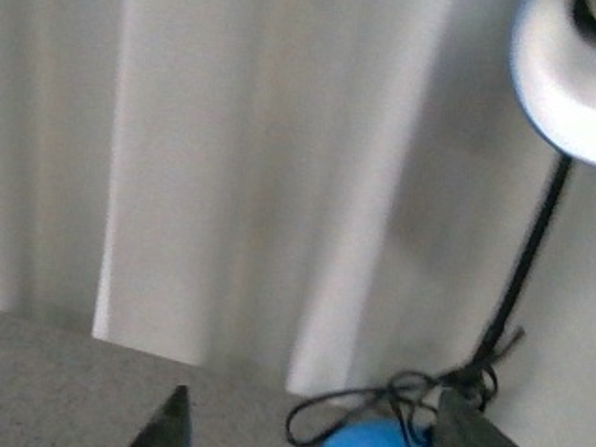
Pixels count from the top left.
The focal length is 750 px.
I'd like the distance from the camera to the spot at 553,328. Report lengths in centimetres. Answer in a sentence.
Seen from the camera, the spot at 553,328 lies at a depth of 51.1cm.

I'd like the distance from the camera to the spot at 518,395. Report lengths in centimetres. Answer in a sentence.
Seen from the camera, the spot at 518,395 lies at a depth of 55.0cm.

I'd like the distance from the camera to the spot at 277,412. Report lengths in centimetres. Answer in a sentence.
Seen from the camera, the spot at 277,412 lies at a depth of 55.7cm.

